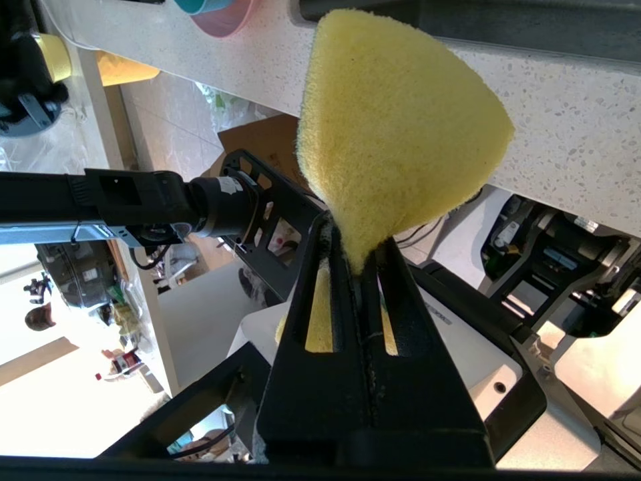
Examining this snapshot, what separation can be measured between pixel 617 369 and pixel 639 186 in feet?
2.91

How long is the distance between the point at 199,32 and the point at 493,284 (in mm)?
881

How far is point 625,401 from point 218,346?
5.126 feet

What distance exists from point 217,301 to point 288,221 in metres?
1.70

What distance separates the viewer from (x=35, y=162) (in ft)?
4.22

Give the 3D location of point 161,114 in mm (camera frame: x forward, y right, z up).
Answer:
(2991, -1117, 884)

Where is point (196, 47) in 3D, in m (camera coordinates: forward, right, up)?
(0.627, -0.183, 0.285)

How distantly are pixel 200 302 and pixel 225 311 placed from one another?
0.439ft

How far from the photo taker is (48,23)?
108.8 cm

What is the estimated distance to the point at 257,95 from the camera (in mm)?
556

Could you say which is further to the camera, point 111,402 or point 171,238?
point 111,402

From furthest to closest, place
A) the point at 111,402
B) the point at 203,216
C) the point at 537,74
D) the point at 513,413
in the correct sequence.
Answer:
the point at 111,402, the point at 203,216, the point at 513,413, the point at 537,74

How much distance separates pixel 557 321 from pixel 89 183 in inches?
43.69

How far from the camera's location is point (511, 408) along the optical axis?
16.84 inches

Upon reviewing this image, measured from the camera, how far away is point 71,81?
1.12 m

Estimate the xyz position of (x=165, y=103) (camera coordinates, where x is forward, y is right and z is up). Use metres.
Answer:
(2.903, -1.056, 0.935)

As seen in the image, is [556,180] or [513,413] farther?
[513,413]

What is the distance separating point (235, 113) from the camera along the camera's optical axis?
2.06 metres

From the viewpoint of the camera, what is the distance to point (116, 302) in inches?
64.13

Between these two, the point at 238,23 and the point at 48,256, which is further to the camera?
the point at 48,256

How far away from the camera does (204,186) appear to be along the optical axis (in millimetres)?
578

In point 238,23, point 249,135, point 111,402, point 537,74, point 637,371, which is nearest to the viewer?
point 537,74

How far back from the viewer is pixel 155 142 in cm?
322.2
